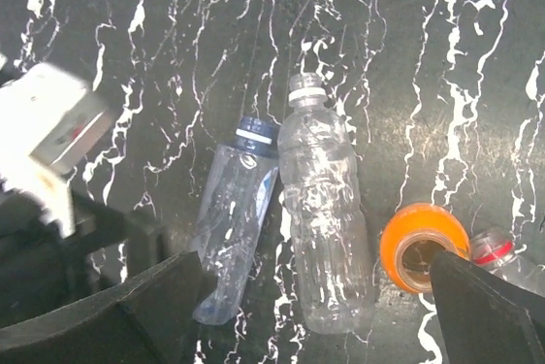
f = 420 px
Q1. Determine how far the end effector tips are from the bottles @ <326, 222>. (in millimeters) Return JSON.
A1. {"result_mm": 186}

